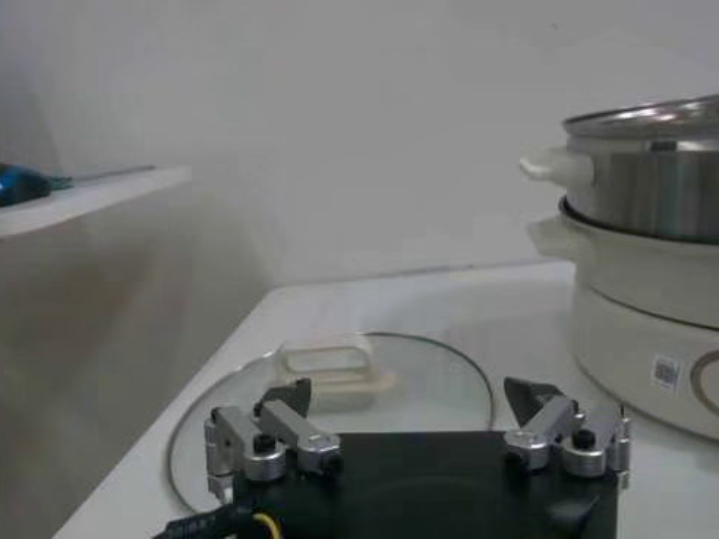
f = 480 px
Given the spot at pixel 495,239 and the cover at 423,381, the farther one from the lens is the spot at pixel 495,239.
The spot at pixel 233,135 appears at a camera distance of 734 millimetres.
As for the spot at pixel 153,120 and the spot at pixel 507,62, the farther away is the spot at pixel 153,120.
The distance from the camera to the spot at pixel 586,245 is 358 millimetres.
